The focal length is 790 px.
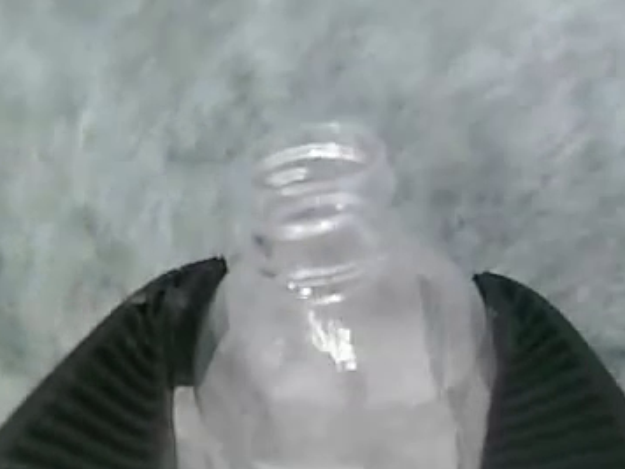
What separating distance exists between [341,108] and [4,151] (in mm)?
57

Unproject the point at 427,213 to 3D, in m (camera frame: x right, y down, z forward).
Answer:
(0.019, -0.004, 0.133)

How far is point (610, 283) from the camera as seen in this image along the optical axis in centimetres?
13.9

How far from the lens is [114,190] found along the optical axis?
0.137m

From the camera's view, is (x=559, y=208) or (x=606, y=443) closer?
(x=606, y=443)

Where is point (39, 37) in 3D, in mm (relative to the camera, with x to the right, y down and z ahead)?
(-43, -31, 125)

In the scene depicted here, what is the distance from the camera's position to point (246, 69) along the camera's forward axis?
0.409 feet

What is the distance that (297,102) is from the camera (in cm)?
12.7

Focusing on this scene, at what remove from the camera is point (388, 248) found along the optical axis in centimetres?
12.5

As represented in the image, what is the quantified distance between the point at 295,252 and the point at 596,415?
0.162 feet

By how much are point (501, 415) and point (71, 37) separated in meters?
0.085

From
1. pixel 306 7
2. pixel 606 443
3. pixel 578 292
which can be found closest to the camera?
pixel 606 443

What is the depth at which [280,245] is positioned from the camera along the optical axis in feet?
0.406

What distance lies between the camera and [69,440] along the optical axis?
9.4cm

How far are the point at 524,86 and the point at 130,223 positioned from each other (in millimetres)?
71

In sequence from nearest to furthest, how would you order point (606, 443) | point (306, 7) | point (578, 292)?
point (606, 443), point (306, 7), point (578, 292)

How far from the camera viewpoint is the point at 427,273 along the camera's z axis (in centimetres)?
12.7

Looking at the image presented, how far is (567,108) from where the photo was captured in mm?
124

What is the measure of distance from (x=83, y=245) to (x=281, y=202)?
4.0 cm

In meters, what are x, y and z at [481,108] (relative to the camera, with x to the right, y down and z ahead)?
(0.027, -0.020, 0.125)

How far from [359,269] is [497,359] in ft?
0.084

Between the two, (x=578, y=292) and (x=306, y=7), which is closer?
(x=306, y=7)

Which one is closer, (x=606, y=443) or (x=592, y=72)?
(x=606, y=443)
